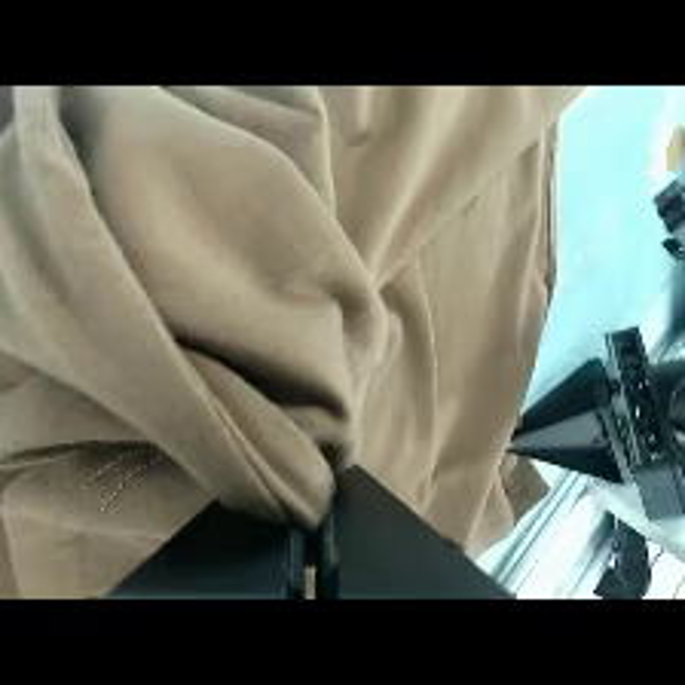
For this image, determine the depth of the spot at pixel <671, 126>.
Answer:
22.1 inches
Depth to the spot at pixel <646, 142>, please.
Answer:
21.1 inches
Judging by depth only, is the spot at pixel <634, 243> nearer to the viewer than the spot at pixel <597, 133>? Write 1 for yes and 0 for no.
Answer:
0
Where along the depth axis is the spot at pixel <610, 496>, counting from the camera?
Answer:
23.6 inches
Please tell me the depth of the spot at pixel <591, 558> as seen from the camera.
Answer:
26.0 inches
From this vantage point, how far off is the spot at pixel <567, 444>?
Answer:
18.8 inches
